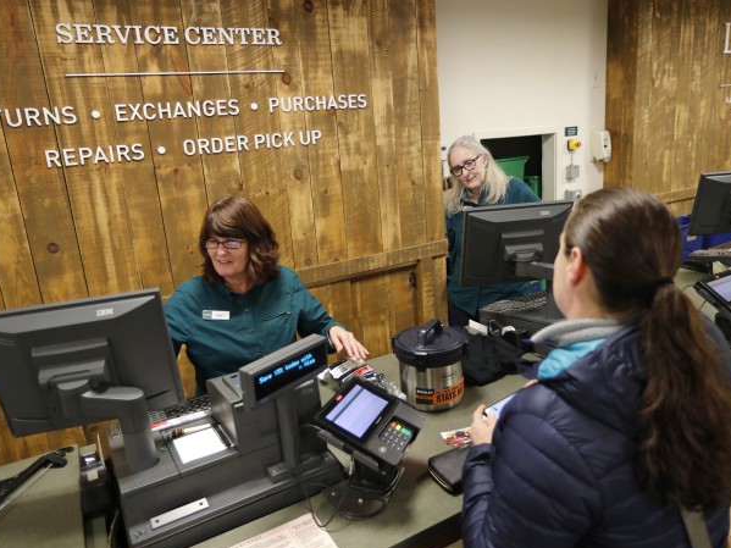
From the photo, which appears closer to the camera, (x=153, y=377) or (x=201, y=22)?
(x=153, y=377)

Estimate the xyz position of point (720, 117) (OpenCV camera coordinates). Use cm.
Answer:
(329, -145, 477)

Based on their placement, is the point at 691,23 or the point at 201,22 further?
the point at 691,23

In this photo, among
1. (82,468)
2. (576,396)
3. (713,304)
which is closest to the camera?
(576,396)

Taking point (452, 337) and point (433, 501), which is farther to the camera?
point (452, 337)

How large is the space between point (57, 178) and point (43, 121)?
250mm

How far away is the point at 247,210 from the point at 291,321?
468 mm

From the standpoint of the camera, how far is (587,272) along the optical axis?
36.6 inches

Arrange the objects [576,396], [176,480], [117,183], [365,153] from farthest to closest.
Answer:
[365,153] → [117,183] → [176,480] → [576,396]

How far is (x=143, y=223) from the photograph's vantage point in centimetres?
259

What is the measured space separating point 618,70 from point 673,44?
0.53m

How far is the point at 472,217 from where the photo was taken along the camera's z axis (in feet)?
6.27

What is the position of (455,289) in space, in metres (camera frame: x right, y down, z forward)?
(0.51, 0.09, 2.95)

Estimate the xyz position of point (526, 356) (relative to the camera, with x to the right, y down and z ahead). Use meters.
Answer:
(0.61, 0.31, 1.96)

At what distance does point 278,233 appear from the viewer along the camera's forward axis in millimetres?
2915

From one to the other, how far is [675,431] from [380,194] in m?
2.49

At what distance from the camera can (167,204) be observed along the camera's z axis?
2.63 meters

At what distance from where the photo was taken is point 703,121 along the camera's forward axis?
15.3 feet

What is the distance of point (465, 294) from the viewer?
2882 mm

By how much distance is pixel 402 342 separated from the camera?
162cm

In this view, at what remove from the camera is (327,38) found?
2.83 meters

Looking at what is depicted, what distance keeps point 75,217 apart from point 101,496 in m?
1.53

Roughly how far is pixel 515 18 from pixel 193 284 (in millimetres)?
3128
